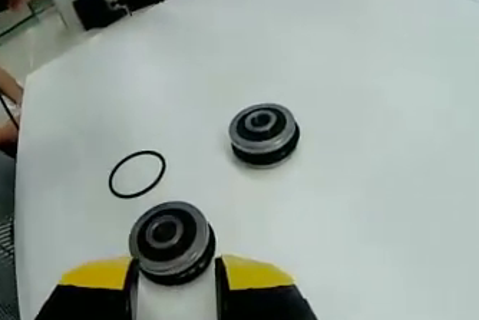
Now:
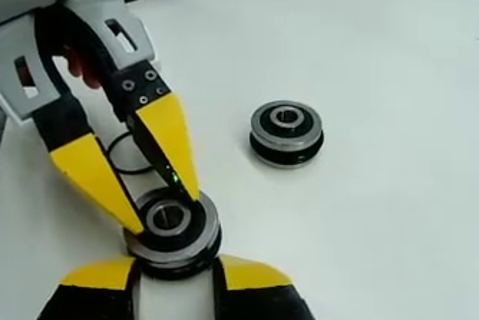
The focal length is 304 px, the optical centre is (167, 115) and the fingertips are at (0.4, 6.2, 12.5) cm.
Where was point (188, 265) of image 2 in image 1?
[185, 271]
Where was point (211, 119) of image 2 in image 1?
[194, 133]
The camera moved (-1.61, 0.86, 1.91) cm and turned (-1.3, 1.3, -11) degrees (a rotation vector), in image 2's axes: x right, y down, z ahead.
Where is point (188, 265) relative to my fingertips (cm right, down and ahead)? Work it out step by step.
Match in image 1: (185, 271)
Lens distortion: too large to triangulate
Depth by eye ≈ 11.1 cm
Right of the camera ≈ 0.8 cm
Down from the camera ≈ 6.0 cm
Offset = (right, down, depth) - fingertips = (0.8, 6.0, 11.1) - (0.4, 6.2, 12.5) = (0.4, -0.2, -1.4) cm
Would the fingertips close on that exact spot? yes
